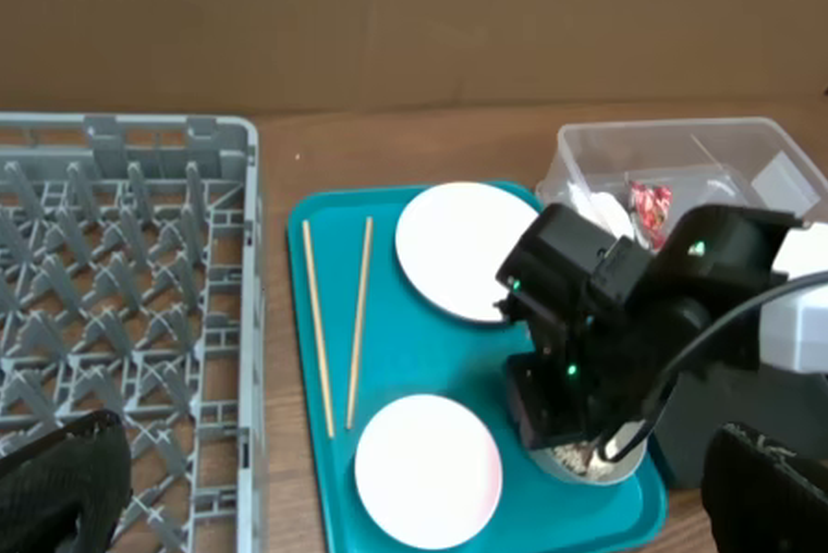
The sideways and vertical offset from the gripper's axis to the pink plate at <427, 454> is 0.7 centimetres to the right and 32.2 centimetres down.
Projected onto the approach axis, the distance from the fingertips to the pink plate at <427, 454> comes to 30.3 centimetres.
